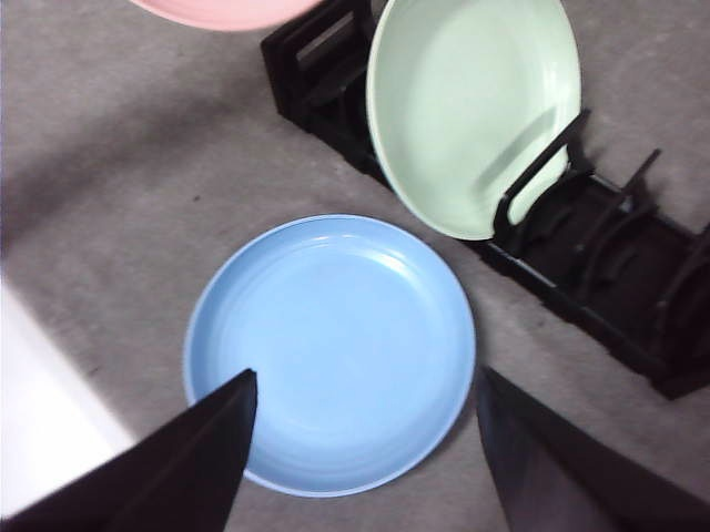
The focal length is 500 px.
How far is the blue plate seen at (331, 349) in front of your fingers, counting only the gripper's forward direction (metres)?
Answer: 0.212 metres
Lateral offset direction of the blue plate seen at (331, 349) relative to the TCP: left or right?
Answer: left
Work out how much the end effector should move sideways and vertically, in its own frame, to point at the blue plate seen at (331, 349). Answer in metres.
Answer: 0.024 metres to the left; 0.117 metres down
